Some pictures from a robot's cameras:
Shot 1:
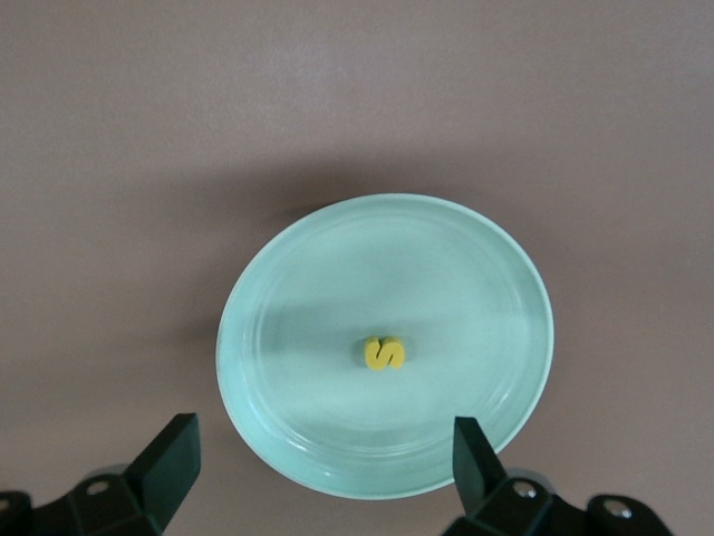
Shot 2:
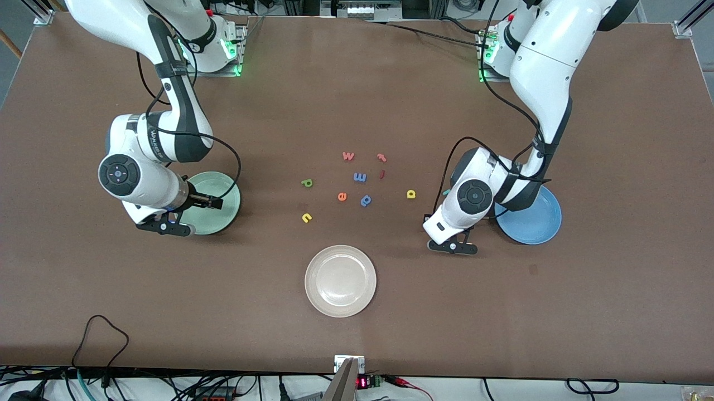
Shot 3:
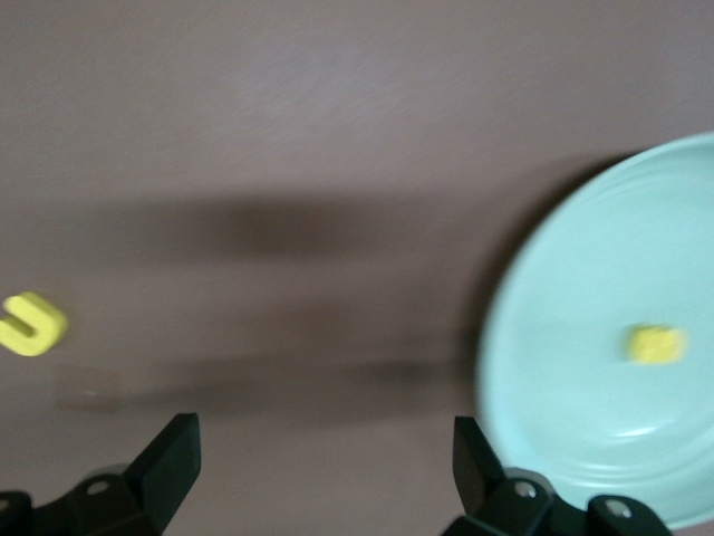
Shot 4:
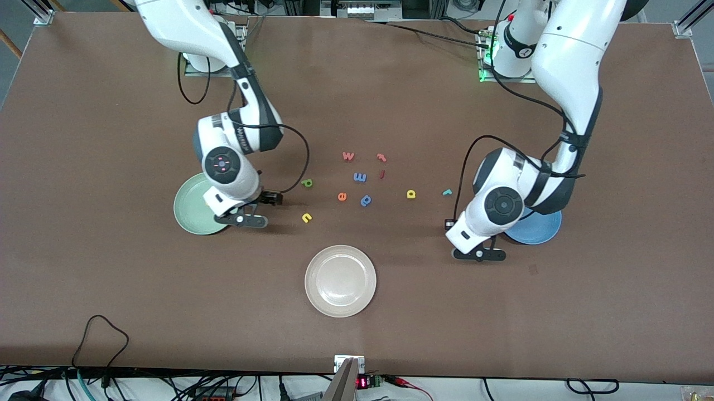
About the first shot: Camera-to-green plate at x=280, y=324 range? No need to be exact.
approx. 26cm
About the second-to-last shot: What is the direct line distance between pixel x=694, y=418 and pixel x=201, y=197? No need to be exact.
approx. 28cm
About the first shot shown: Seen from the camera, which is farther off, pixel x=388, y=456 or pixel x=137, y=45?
pixel x=388, y=456
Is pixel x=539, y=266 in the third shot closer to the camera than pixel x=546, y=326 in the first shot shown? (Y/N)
Y
